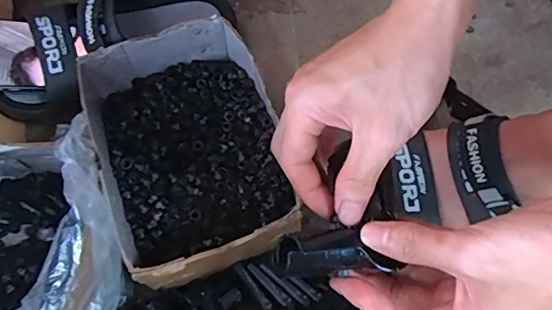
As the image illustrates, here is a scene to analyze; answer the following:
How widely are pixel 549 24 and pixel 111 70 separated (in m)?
0.465

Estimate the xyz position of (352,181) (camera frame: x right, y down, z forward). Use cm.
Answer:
(4.5, 1.6, 29.6)

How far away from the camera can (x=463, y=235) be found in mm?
266

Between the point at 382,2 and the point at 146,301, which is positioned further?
the point at 382,2

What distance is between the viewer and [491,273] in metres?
0.254

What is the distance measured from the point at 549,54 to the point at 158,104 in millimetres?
413

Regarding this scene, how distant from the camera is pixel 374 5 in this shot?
56.7 cm

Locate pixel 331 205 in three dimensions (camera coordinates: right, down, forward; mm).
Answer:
(34, 31, 312)

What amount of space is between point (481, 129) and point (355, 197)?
0.548ft

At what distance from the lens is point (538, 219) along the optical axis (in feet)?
0.854

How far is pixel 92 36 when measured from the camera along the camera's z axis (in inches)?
17.57

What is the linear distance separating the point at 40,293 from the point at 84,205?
0.235ft

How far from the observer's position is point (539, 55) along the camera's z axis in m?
0.538

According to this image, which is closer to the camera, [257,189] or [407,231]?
[407,231]

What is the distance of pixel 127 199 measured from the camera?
0.430 metres

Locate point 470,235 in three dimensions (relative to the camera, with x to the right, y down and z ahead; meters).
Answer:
(0.101, 0.042, 0.264)

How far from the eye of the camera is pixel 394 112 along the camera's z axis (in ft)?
0.884

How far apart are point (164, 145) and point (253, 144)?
84mm

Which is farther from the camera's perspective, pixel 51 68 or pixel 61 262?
pixel 51 68

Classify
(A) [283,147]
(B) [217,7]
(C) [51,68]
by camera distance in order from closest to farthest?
(A) [283,147], (C) [51,68], (B) [217,7]

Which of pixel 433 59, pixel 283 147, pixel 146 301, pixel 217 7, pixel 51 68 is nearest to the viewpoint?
pixel 433 59

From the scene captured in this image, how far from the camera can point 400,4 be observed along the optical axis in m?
0.274

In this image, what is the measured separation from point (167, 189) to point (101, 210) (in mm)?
73
